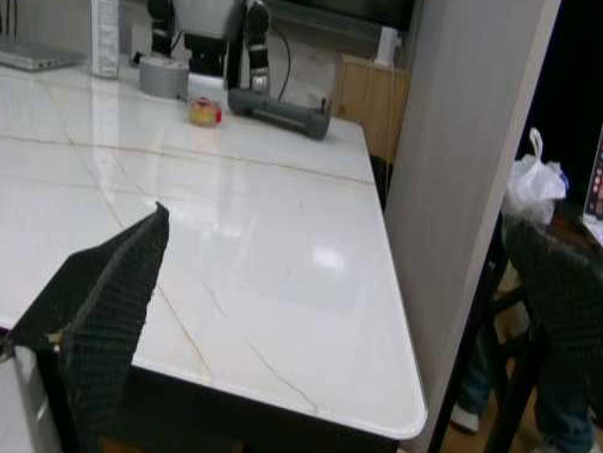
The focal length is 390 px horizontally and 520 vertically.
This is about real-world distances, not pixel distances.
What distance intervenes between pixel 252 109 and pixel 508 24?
1.683ft

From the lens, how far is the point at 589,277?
93 mm

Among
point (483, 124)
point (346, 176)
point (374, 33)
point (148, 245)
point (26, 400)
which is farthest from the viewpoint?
point (374, 33)

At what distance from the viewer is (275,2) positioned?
2284 millimetres

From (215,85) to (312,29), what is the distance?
1.534 m

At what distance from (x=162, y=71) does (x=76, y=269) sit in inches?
30.30

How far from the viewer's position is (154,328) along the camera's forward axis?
0.899 ft

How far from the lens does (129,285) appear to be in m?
0.091

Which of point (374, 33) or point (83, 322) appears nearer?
point (83, 322)

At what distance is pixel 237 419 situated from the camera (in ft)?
0.862

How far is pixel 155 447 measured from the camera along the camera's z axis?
1078 mm

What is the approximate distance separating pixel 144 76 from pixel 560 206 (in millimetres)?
963

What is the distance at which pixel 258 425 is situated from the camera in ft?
0.859

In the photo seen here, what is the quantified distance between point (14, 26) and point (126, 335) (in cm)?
314.1

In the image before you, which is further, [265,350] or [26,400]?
[265,350]

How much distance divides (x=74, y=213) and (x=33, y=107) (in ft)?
1.036

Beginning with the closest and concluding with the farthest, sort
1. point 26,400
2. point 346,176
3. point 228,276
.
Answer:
point 26,400, point 228,276, point 346,176

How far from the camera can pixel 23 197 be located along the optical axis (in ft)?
1.235

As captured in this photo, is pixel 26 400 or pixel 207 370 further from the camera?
pixel 207 370

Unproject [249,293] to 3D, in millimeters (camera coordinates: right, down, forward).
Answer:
(-45, 43, 331)

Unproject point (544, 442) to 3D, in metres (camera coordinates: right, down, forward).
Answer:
(0.816, 0.546, 1.308)

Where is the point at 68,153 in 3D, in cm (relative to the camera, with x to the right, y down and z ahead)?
(-29.7, -6.9, 47.9)

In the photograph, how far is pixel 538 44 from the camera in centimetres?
65.8
